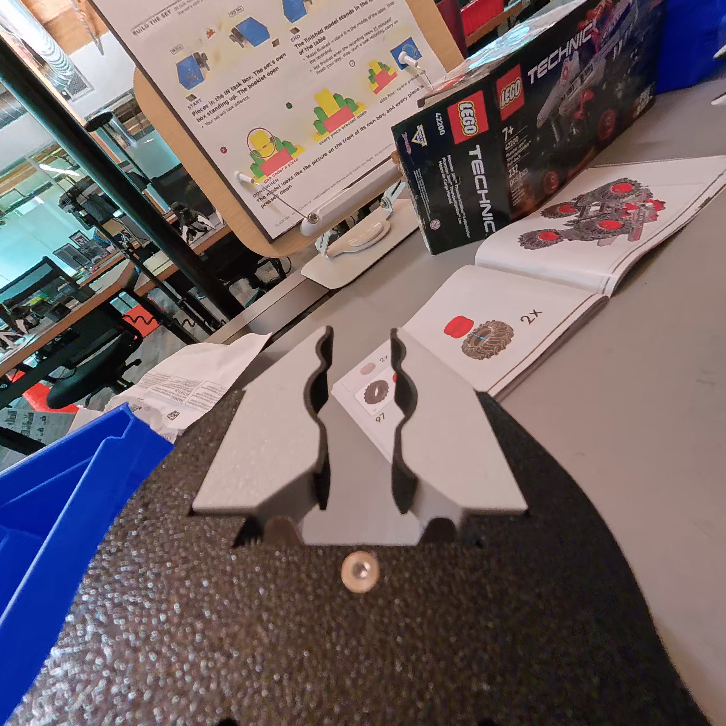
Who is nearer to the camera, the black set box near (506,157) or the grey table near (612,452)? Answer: the grey table
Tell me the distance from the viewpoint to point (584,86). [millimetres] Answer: 300 mm
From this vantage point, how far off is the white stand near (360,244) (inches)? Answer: 18.9 in
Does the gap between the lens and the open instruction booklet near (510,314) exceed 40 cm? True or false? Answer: false
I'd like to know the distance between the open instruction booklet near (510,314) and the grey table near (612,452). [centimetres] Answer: 12.1 cm
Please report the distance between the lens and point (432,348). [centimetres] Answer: 26.6 cm
